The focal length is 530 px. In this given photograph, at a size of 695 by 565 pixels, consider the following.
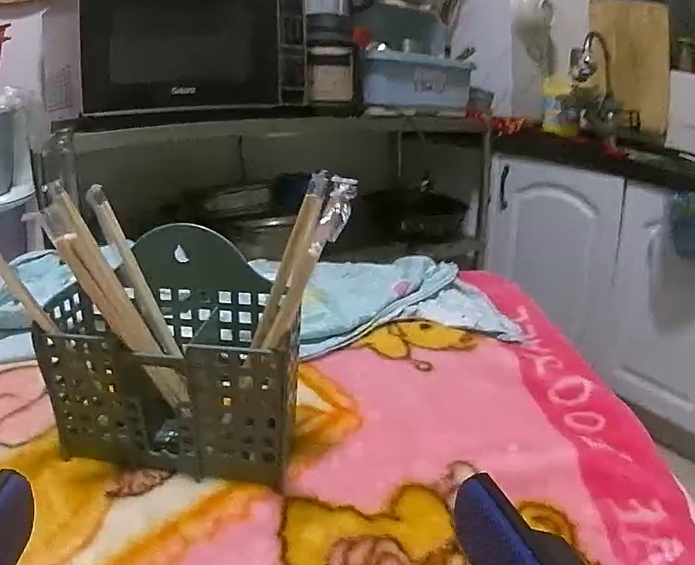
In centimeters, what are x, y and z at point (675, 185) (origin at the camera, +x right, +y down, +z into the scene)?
(83.0, -25.4, 110.5)

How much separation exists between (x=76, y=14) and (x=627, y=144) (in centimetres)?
169.6

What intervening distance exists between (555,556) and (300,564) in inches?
9.03

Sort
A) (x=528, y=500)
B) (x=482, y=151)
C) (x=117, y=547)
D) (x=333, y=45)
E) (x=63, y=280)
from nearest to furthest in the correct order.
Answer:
(x=117, y=547), (x=528, y=500), (x=63, y=280), (x=333, y=45), (x=482, y=151)

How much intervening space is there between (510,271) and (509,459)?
1257mm

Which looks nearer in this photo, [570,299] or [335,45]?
[335,45]

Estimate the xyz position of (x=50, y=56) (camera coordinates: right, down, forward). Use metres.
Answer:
(-0.581, -0.487, 0.883)

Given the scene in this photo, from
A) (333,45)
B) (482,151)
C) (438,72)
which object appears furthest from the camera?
(482,151)

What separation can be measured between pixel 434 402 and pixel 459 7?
1.724 metres

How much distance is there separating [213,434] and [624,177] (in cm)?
126.5

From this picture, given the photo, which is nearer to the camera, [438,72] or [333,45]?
[333,45]

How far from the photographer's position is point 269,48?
3.088 ft

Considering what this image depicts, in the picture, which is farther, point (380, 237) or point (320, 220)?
point (380, 237)

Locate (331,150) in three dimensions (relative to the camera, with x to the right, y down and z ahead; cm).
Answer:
(-4.1, -40.5, 158.3)

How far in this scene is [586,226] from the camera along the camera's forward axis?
4.360 feet

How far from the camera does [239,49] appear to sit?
90.5 cm

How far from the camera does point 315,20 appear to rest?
107.0 centimetres

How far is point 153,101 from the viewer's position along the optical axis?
83.4cm

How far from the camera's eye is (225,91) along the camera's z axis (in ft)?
2.994

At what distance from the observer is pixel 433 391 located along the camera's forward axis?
463mm

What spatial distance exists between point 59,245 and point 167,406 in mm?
136

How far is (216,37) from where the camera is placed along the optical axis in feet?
2.856

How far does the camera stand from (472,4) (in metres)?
1.674
